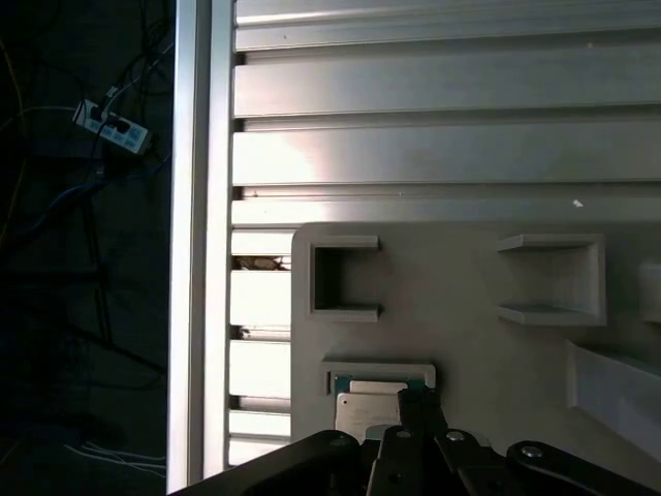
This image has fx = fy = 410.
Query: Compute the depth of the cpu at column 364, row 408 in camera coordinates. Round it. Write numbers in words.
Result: Eight inches.
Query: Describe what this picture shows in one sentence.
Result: A black gripper is over a flat metal part with a green edge in a grey fixture board, which sits on a slotted silver metal table, with a power strip and cables in the dark area to the left.
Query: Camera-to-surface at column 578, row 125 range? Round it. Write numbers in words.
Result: Eight inches.
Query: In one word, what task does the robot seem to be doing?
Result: Assembly
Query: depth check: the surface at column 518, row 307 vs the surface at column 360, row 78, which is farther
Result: The surface at column 360, row 78.
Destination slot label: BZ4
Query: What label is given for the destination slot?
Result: Slot BZ4
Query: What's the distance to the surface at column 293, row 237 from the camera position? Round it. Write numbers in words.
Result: Nine inches.
